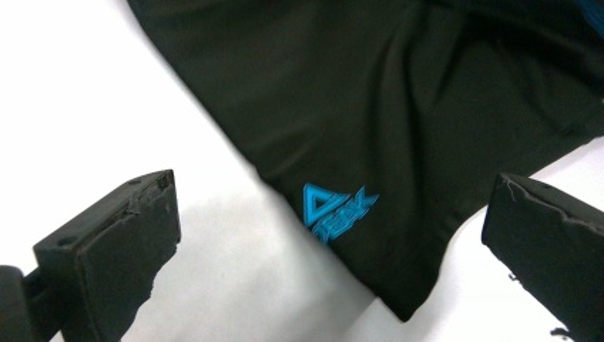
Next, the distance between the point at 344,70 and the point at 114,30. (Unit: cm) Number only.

14.8

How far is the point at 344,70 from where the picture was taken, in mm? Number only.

187

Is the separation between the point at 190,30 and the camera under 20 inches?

Yes.

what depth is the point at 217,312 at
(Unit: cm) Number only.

12.4

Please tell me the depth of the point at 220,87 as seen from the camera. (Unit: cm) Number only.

17.6

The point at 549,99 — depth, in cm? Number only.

19.0

